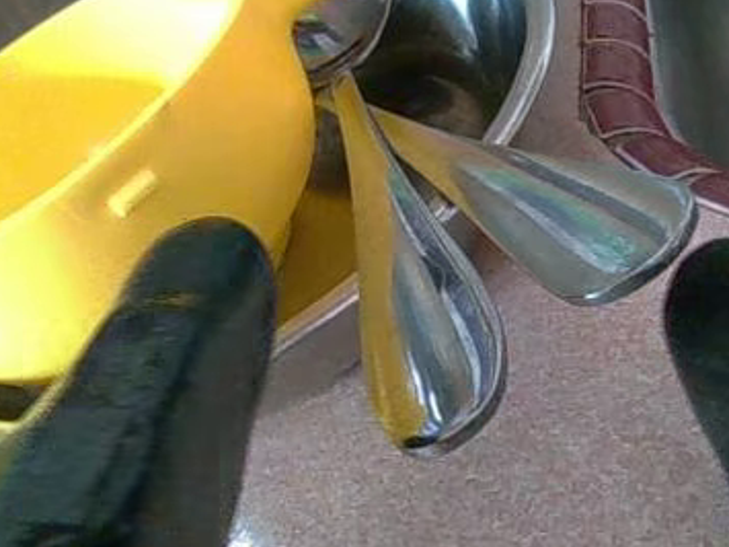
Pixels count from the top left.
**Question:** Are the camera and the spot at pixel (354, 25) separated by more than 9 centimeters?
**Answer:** yes

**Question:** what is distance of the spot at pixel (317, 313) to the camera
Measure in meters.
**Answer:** It's 0.142 meters away.

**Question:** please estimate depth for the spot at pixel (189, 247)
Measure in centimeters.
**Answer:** About 9.6 centimeters from the camera.

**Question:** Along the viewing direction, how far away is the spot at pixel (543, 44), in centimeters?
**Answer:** Depth: 15.3 centimeters.

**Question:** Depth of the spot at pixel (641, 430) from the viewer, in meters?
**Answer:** Roughly 0.120 meters.

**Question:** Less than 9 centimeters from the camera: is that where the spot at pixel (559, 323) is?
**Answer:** no

